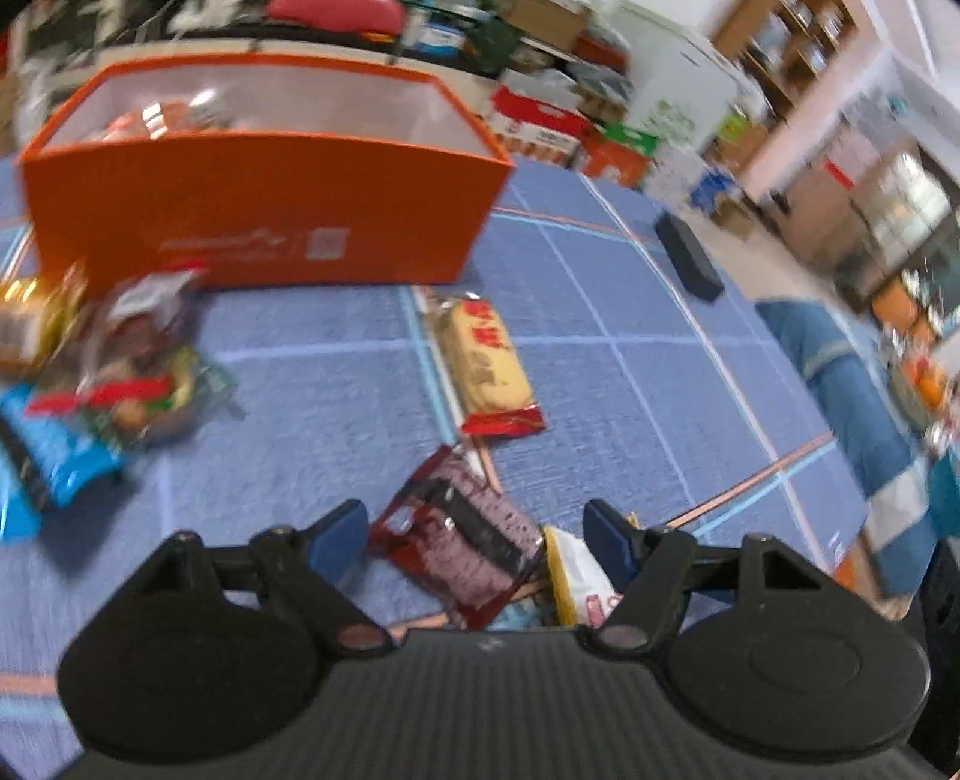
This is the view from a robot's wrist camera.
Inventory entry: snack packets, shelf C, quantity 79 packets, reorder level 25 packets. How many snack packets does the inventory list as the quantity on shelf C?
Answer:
The inventory lists 79 packets.
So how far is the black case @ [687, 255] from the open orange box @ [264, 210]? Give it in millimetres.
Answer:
486
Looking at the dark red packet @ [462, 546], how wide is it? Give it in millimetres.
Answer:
67
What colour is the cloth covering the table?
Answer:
It's blue, with a pattern of lighter and orange lines.
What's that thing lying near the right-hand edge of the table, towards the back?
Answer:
It's a dark, oblong object that looks like a small black case.
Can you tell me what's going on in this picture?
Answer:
A black gripper is held over a table with a blue checked cloth, where wrapped snacks lie around an open orange box in a cluttered room.
